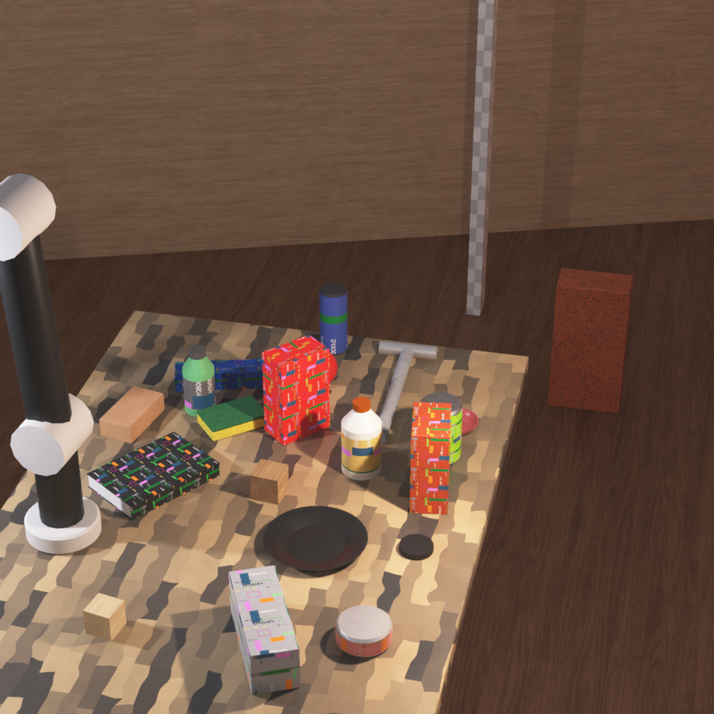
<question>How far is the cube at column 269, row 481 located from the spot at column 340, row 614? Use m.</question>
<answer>0.34m</answer>
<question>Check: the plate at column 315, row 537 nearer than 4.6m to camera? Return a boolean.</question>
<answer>true</answer>
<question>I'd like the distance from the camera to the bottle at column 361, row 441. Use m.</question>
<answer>2.81m</answer>
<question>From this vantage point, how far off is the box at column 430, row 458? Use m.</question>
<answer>2.72m</answer>
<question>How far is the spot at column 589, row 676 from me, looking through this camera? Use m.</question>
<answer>3.75m</answer>
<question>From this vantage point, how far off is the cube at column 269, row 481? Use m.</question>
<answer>2.78m</answer>
